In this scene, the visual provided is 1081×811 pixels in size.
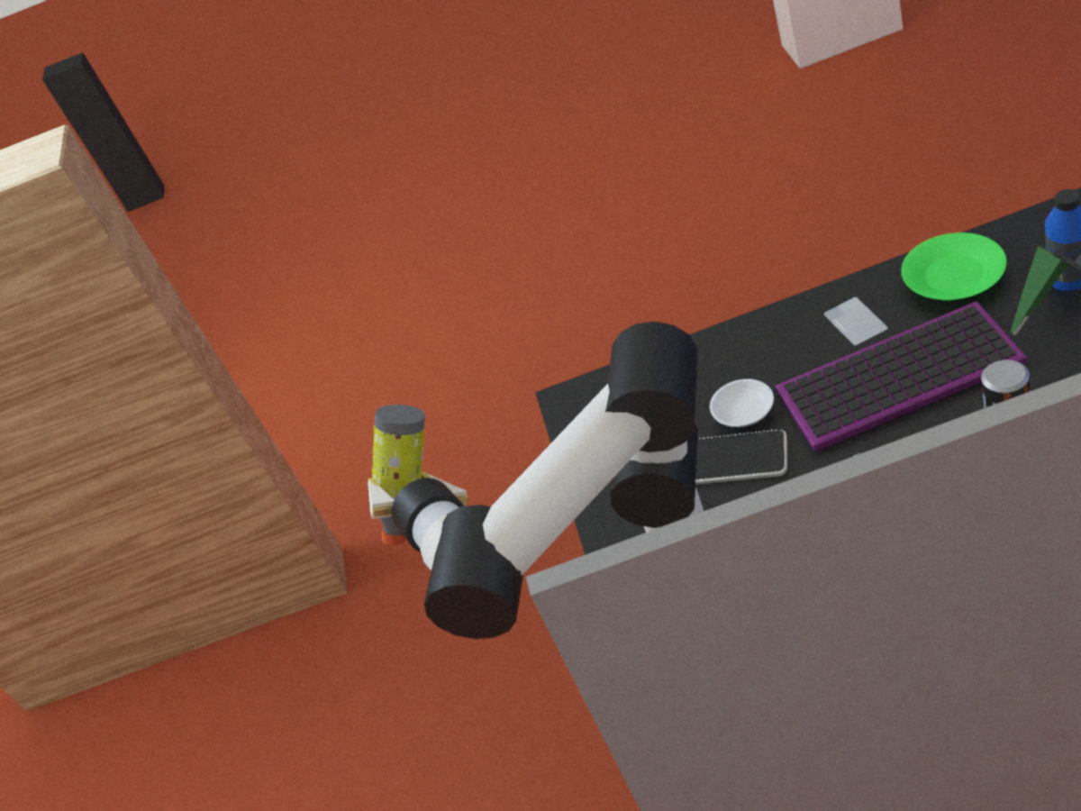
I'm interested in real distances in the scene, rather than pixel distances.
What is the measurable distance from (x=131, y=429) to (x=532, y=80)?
2023 millimetres

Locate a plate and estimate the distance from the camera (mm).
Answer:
(953, 266), 1865 mm

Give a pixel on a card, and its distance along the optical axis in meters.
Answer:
(855, 321), 1.852 meters

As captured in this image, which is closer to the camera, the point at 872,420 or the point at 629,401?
the point at 629,401

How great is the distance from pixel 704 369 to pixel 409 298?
5.123 ft

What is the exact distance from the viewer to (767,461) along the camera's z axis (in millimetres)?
1709

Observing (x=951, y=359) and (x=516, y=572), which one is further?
(x=951, y=359)

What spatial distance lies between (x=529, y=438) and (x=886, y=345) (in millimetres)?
1168

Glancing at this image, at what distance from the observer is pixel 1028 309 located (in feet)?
4.55

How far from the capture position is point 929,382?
170.9 centimetres

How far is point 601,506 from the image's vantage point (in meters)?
1.75

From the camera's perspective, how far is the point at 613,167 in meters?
3.45

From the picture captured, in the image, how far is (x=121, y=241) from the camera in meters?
2.08

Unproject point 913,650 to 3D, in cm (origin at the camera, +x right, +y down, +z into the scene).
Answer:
(34.2, 22.4, 119.2)

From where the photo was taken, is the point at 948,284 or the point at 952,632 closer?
the point at 952,632

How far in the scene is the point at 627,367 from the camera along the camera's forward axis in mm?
1405

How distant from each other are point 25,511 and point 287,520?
1.543 ft

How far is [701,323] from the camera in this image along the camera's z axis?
2.92 metres

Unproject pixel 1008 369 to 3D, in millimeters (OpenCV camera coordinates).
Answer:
(550, -43, 1530)
